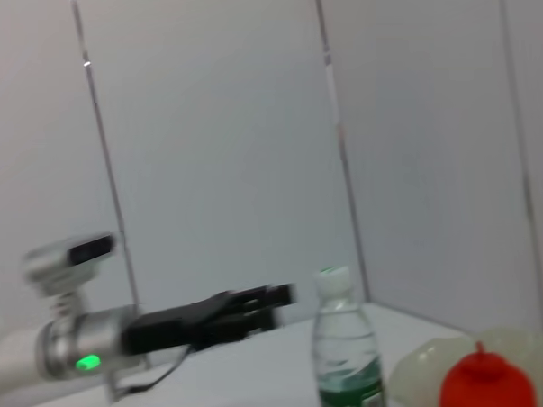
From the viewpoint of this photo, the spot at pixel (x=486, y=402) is 19 inches away.
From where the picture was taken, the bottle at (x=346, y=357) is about 18 inches away.
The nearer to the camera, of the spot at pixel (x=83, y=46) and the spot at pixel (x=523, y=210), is the spot at pixel (x=523, y=210).
